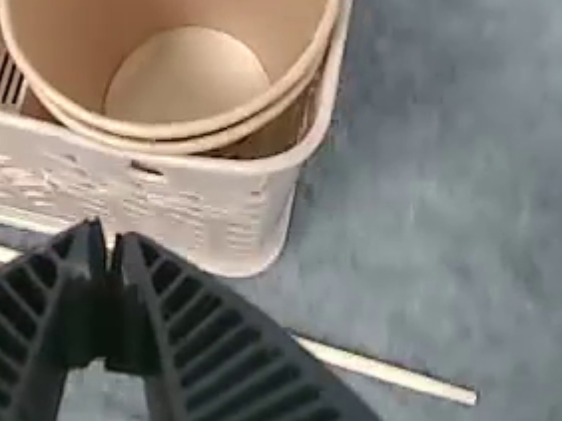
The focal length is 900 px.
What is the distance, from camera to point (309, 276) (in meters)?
0.35

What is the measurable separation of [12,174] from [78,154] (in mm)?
50

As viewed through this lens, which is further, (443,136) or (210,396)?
(443,136)

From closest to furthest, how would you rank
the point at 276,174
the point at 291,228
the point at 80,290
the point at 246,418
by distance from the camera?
the point at 246,418 → the point at 80,290 → the point at 276,174 → the point at 291,228

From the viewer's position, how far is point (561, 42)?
37.6cm

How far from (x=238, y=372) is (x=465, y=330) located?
25.7 centimetres

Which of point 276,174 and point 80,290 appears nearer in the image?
point 80,290

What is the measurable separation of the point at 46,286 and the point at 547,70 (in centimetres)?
29.9

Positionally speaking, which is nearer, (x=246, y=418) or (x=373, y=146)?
(x=246, y=418)

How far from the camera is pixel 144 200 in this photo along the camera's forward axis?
0.824ft

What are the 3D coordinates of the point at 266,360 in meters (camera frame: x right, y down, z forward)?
(-0.002, 0.017, 0.105)

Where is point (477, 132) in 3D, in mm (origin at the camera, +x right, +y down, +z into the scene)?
(77, -31, 366)

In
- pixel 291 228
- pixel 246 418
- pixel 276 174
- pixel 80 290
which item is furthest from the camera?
pixel 291 228

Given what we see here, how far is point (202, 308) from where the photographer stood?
115 millimetres

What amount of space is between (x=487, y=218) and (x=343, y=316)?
0.07 m

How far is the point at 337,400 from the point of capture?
0.325 feet

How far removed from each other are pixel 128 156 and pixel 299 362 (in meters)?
0.11

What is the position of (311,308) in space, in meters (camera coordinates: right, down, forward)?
(0.011, 0.036, 0.348)

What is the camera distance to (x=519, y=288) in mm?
353

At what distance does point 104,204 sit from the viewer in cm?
27.2

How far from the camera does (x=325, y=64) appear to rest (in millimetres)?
207

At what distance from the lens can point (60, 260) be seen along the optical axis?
0.12 metres
